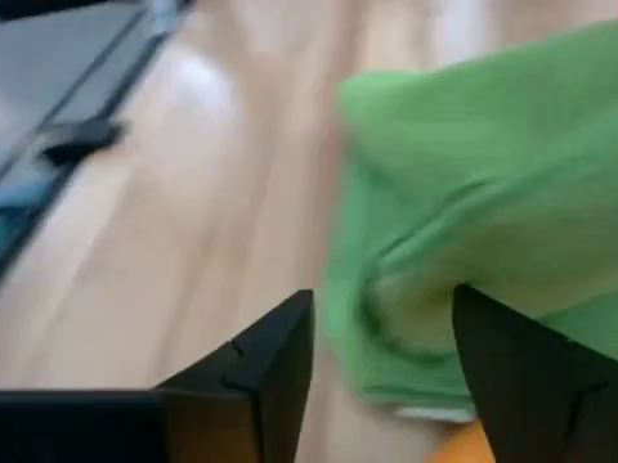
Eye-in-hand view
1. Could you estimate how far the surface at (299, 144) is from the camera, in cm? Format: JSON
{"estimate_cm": 24.6}
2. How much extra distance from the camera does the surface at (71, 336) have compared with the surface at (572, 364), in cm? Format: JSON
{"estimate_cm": 13.8}
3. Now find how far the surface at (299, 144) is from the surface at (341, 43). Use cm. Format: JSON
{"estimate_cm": 11.5}
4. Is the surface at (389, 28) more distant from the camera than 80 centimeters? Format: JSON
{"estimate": false}
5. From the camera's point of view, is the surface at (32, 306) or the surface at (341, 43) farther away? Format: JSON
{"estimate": "surface at (341, 43)"}
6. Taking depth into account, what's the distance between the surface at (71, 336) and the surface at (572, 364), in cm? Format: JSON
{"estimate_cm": 20.5}
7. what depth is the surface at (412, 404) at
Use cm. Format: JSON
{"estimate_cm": 13.3}
